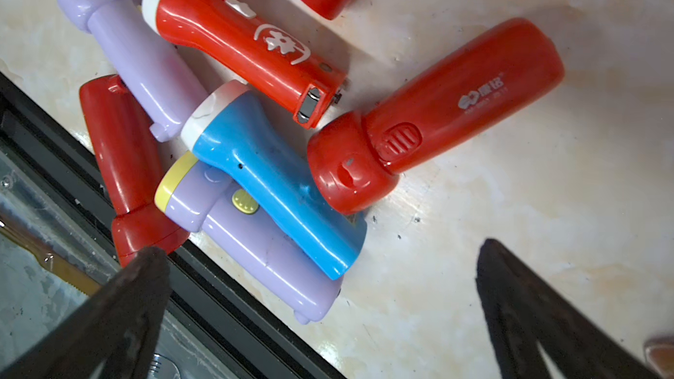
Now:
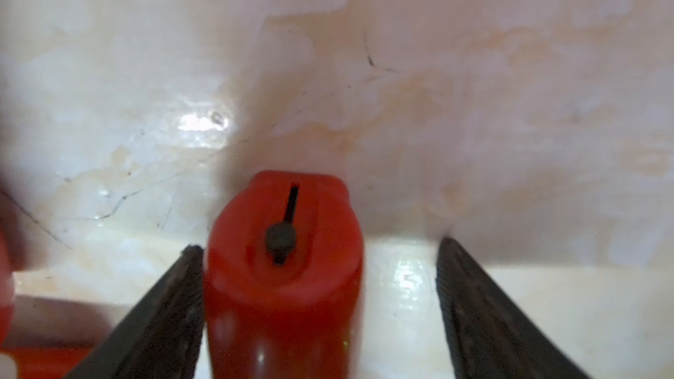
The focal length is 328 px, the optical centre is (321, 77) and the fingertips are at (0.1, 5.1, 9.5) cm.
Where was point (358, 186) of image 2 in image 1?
[563, 46]
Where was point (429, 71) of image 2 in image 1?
out of view
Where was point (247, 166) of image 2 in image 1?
[510, 4]
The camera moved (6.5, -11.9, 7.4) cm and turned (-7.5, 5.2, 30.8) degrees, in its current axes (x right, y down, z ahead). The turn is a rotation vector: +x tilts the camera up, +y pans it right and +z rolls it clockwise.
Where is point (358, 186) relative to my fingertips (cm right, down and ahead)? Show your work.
Match in image 1: (563, 46)
Lens distortion: small
Corrected for the turn = (563, 46) rotated by (7.5, -5.2, -30.8) degrees = (471, -105)
Shift in y = -105 - 186 = -291 px
Pixels from centre = -105 - 77 = -182 px
Depth = (focal length * move down - pixels from centre * move ahead) / shift = (328 * (-11.9) - (-182) * 7.4) / (-291) = (-3903.2 - (-1346.8)) / (-291) = -2556.4 / (-291) = 8.8 cm
Right of the camera ~ 1.0 cm
Down from the camera ~ 2.7 cm
Offset = (right, down, depth) - fingertips = (1.0, 2.7, 8.8) - (0.1, 5.1, 9.5) = (0.9, -2.4, -0.7) cm
Between the fingers? no
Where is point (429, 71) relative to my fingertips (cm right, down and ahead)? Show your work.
Match in image 1: out of view, so can't triangulate
Depth ~ 7.8 cm
Right of the camera = (x - centre x) * depth / focal length = (429 - 321) * 7.8 / 328 = 2.6 cm
Down from the camera = (y - centre y) * depth / focal length = (71 - 77) * 7.8 / 328 = -0.1 cm
Offset = (right, down, depth) - fingertips = (2.6, -0.1, 7.8) - (0.1, 5.1, 9.5) = (2.5, -5.2, -1.7) cm
Between the fingers? no
